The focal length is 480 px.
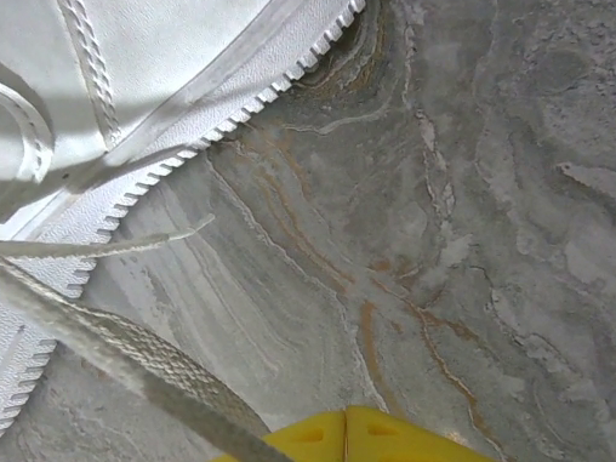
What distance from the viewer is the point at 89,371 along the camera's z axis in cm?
15.2

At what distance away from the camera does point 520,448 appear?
0.110 metres

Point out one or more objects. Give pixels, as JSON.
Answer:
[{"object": "sneaker", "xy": [132, 60]}]

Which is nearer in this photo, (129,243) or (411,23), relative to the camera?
(411,23)

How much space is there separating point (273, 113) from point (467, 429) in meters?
0.101

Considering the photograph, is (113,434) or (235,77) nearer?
(235,77)

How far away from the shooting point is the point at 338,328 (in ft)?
0.419

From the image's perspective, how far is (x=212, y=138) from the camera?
0.446 feet

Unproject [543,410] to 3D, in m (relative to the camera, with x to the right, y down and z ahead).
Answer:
(0.057, 0.044, 0.109)

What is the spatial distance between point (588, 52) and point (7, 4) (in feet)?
0.407

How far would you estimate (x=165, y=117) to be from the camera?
121mm

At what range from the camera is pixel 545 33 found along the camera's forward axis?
119 mm

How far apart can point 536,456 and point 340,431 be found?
0.062 m

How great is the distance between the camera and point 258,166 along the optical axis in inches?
5.52

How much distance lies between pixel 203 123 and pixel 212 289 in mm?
47

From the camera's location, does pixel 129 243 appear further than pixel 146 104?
Yes

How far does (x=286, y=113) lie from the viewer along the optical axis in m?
0.139

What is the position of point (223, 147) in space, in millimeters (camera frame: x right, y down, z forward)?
(-25, -25, 144)
